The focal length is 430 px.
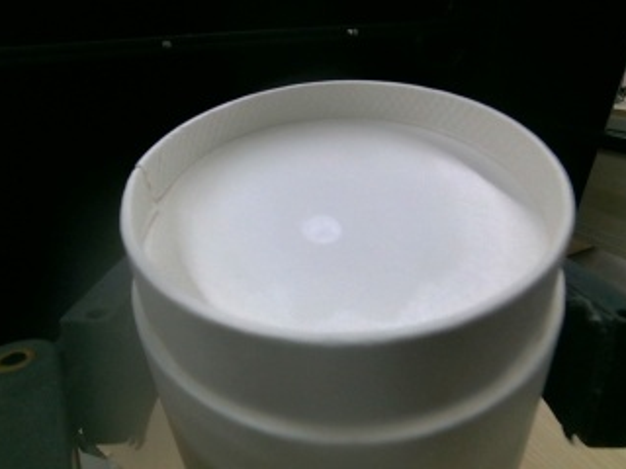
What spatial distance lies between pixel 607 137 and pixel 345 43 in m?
0.769

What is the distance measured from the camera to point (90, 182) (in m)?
1.137

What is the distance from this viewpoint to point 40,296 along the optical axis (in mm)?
1228

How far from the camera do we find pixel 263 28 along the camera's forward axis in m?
1.182

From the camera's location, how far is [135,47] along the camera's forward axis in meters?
1.043

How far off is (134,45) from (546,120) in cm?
113.2

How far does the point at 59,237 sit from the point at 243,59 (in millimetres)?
717

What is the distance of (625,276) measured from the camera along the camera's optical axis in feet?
6.084

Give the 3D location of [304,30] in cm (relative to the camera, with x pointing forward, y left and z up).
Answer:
(121.4, 2.6, 58.7)

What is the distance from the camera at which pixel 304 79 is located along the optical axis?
4.150 ft

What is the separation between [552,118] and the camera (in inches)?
47.91

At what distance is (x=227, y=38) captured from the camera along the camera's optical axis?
1.130m

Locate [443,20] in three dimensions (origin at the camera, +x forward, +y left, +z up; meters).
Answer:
(1.390, -0.422, 0.698)

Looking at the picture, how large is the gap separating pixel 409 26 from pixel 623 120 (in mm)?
793

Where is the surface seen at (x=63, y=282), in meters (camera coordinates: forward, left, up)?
(1.239, 0.745, -0.143)

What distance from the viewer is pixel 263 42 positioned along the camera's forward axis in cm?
117.1
